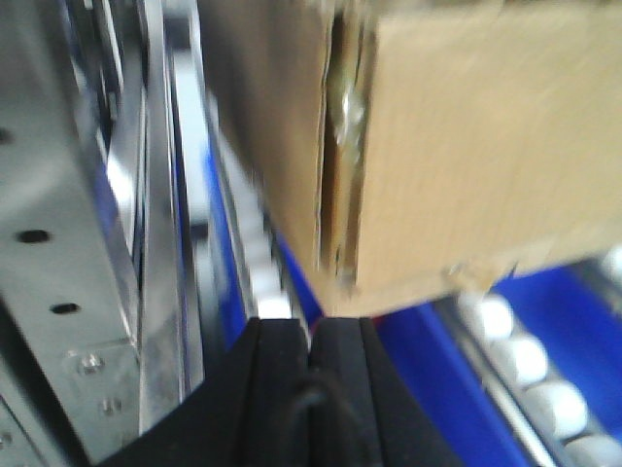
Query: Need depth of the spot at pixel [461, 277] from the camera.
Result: Estimated at 29.2 cm.
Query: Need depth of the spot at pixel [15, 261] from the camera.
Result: Estimated at 19.8 cm.
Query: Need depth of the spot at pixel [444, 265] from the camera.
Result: Estimated at 27.6 cm.
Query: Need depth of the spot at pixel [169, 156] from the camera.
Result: Estimated at 45.0 cm.
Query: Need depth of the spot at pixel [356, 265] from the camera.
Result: Estimated at 24.9 cm.
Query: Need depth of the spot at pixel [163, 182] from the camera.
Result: Estimated at 41.3 cm.
